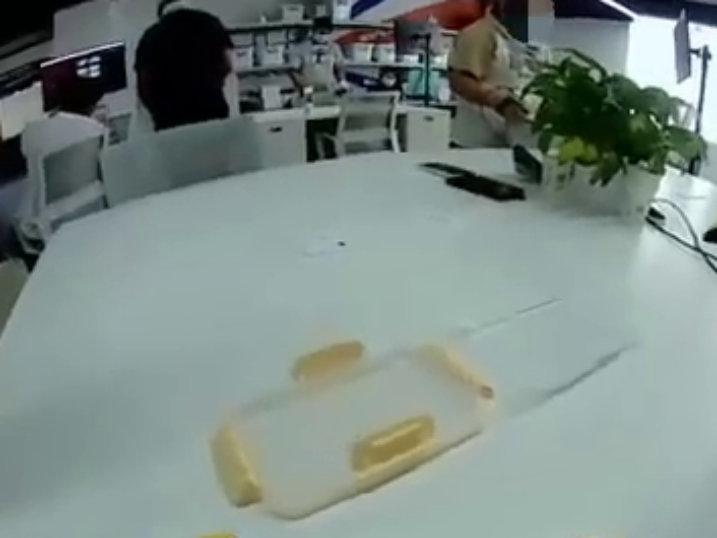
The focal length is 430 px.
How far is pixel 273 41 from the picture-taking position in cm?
488.2

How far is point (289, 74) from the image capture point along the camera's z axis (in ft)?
16.413

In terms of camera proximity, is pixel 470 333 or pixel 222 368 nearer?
pixel 222 368

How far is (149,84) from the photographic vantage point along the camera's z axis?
207.6 centimetres

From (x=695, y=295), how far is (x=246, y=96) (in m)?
5.323

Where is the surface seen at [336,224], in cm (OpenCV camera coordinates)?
(-3.5, -7.0, 66.6)

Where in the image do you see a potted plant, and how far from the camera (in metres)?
(606, 137), 0.683 metres

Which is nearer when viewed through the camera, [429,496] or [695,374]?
[429,496]

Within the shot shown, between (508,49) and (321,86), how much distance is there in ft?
9.381

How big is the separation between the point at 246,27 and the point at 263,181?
4833 millimetres

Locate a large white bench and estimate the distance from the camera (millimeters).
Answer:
(173, 309), 455 millimeters

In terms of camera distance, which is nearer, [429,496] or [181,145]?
[429,496]

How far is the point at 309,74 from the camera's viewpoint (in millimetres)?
4052

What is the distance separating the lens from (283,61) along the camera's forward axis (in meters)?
4.998

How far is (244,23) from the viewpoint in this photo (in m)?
4.698

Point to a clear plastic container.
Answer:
(348,439)

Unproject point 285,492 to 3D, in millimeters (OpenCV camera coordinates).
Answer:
(-49, 135, 238)

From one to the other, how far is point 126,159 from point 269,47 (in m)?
4.711

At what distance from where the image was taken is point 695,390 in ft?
0.962

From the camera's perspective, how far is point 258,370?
1.148 ft
